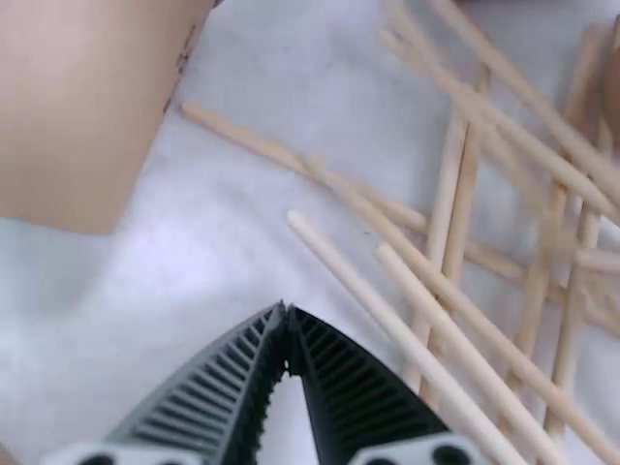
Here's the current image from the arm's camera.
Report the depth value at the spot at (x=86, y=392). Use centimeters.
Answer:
14.2cm
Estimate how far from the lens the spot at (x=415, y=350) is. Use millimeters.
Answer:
131mm
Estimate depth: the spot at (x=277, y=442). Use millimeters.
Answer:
135mm
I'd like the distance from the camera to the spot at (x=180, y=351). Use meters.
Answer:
0.143m
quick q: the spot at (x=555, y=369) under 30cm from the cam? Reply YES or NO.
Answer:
YES
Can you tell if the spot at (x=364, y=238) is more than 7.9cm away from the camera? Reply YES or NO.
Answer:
YES
